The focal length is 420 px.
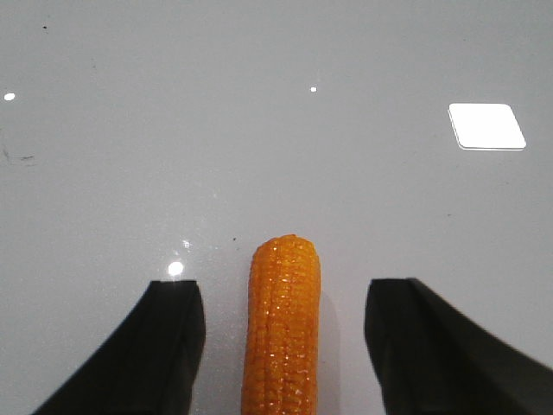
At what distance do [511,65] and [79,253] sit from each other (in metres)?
0.453

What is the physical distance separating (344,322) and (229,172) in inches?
6.08

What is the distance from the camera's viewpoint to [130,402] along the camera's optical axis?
2.64 inches

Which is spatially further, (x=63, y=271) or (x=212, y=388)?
(x=63, y=271)

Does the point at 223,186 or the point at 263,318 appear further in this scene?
the point at 223,186

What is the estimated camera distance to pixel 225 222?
0.325 m

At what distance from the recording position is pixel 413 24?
0.504m

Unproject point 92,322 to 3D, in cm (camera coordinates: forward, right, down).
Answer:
(27.6, -11.6, 8.1)

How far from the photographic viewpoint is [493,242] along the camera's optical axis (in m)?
0.314

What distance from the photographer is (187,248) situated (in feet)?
1.020

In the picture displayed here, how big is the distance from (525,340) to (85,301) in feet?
0.931

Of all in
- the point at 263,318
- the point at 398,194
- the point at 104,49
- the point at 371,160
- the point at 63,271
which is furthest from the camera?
the point at 104,49

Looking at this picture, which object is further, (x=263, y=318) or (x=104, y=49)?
(x=104, y=49)

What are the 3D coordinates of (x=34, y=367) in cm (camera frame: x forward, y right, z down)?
(25.9, -14.4, 10.3)

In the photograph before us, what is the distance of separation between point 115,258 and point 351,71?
298 millimetres

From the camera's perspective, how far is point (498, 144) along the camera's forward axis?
14.82 inches

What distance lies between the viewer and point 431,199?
33.9cm

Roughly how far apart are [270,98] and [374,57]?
132 mm

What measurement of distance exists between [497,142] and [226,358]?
0.965ft

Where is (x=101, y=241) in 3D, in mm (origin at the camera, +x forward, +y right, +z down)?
(315, -127, 32)

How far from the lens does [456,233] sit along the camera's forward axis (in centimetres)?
31.9

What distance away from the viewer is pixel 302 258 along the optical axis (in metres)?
0.255

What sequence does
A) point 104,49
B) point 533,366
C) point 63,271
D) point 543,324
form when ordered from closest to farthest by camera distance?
point 533,366 < point 543,324 < point 63,271 < point 104,49
